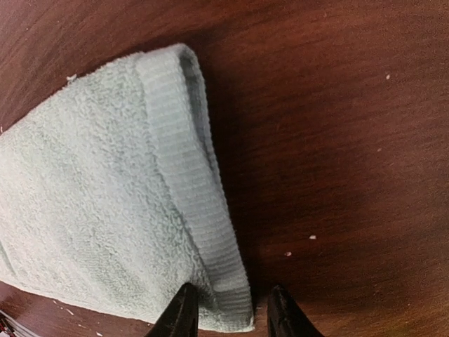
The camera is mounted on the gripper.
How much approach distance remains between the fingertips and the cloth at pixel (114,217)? about 0.5 inches
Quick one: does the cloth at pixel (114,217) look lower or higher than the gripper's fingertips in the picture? higher
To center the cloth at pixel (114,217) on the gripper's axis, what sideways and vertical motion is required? left 2.0 inches / up 1.2 inches
